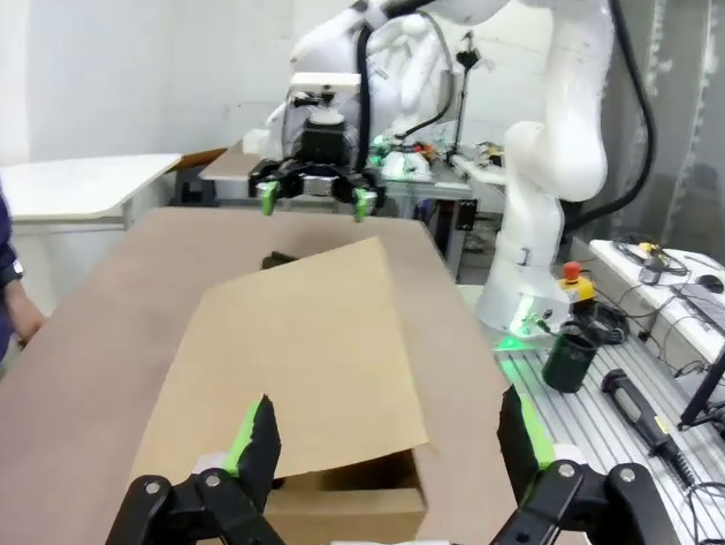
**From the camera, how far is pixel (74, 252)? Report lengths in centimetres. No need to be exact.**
169 cm.

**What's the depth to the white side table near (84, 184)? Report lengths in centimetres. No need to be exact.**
96 cm.

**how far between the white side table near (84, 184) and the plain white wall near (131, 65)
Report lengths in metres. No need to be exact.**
1.72 m.

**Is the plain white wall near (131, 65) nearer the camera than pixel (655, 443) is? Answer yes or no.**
No.

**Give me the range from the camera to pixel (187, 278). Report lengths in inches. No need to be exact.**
23 in.

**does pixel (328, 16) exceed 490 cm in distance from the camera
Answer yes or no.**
No.

